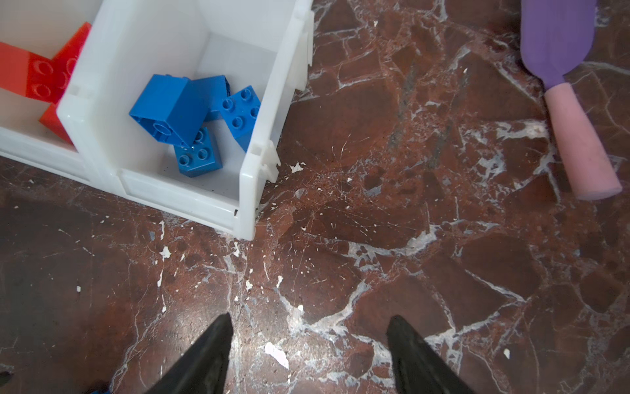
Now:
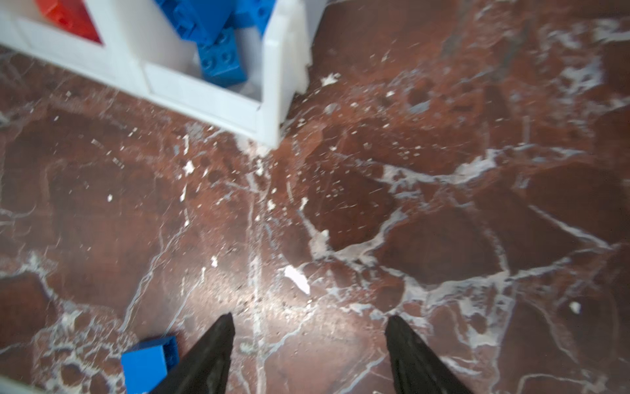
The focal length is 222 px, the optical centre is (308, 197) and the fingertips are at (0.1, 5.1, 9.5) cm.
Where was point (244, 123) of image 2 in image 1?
[222, 221]
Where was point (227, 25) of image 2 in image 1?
[204, 123]
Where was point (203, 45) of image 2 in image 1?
[180, 147]
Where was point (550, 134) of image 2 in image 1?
[474, 211]
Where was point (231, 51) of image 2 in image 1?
[207, 148]
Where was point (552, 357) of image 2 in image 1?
out of view
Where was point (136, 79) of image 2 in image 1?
[112, 183]
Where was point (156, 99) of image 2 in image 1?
[133, 199]
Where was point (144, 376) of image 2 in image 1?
out of view
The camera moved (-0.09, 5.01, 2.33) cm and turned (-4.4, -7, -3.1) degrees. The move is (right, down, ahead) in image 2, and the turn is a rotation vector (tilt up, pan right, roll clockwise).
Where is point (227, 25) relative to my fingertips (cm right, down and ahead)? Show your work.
Match in image 1: (204, 123)
Lens distortion: small, but non-square pixels can throw off triangulation
Estimated depth ≈ 19.2 cm
Right of the camera ≈ -7.0 cm
Down from the camera ≈ -13.9 cm
Offset = (right, down, depth) − fingertips = (-7.0, -13.9, 19.2) − (0.1, 5.1, 9.5) = (-7.1, -19.0, 9.7) cm
Would the fingertips close on that exact spot? no
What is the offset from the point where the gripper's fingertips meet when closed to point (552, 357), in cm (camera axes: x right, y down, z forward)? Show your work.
Match in image 1: out of view, so can't triangulate
Estimated depth ≈ 16.0 cm
Right of the camera ≈ 17.8 cm
Down from the camera ≈ 10.8 cm
Offset = (right, down, depth) − fingertips = (17.8, 10.8, 16.0) − (0.1, 5.1, 9.5) = (17.7, 5.7, 6.5) cm
Would the fingertips close on that exact spot? no
